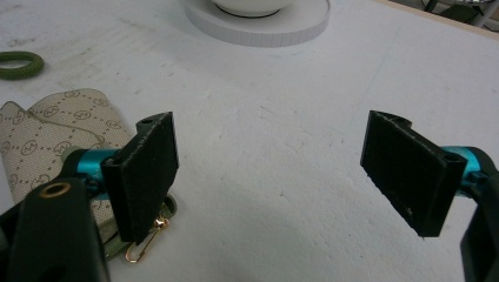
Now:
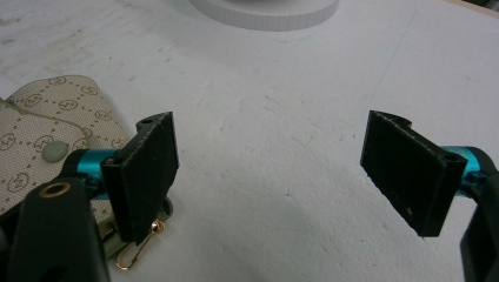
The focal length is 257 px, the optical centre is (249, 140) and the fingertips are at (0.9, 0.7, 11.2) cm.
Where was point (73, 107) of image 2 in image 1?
[87, 117]
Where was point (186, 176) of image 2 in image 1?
[188, 179]
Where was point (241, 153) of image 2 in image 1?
[239, 158]
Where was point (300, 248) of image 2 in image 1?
[293, 242]
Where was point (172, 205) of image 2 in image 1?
[176, 204]
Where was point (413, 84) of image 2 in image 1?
[397, 93]
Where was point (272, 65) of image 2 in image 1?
[266, 78]
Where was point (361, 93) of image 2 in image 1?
[349, 102]
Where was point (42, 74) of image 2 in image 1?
[56, 89]
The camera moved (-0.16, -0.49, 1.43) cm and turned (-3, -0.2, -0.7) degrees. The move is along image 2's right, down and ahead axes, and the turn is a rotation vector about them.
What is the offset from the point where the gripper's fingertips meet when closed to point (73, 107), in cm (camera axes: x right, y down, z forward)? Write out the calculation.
Same point in image 1: (87, 117)
Lens distortion: small
With the camera's turn undone = (87, 117) rotated by (3, 0.2, 0.7) degrees = (88, 101)
Shift in x = 88 - 73 = 15 px
Pixels from centre = 88 - 249 = -161 px
Depth = (focal length · move right - pixels from centre · move ahead) / shift = (257 · (-0.16) - (-161) · 1.43) / 15 = (-41.12 - (-230.23)) / 15 = 189.11 / 15 = 12.6 cm
Right of the camera = (x - centre x) · depth / focal length = (73 - 249) · 12.6 / 257 = -8.6 cm
Down from the camera = (y - centre y) · depth / focal length = (107 - 140) · 12.6 / 257 = -1.6 cm
Offset = (right, down, depth) - fingertips = (-8.6, -1.6, 12.6) - (0.9, 0.7, 11.2) = (-9.5, -2.3, 1.4) cm
Between the fingers? no
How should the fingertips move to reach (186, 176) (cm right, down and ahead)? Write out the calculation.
Same point in image 1: (188, 179)
Lens distortion: small
With the camera's turn undone = (188, 179) rotated by (3, 0.2, 0.7) degrees = (189, 165)
Shift in y = 165 - 176 = -11 px
Pixels from centre = 165 - 140 = 25 px
Depth = (focal length · move down - pixels from centre · move ahead) / shift = (257 · (-0.49) - 25 · 1.43) / (-11) = (-125.93 - 35.75) / (-11) = -161.68 / (-11) = 14.7 cm
Right of the camera = (x - centre x) · depth / focal length = (186 - 249) · 14.7 / 257 = -3.6 cm
Down from the camera = (y - centre y) · depth / focal length = (176 - 140) · 14.7 / 257 = 2.1 cm
Offset = (right, down, depth) - fingertips = (-3.6, 2.1, 14.7) - (0.9, 0.7, 11.2) = (-4.5, 1.4, 3.5) cm
Between the fingers? no
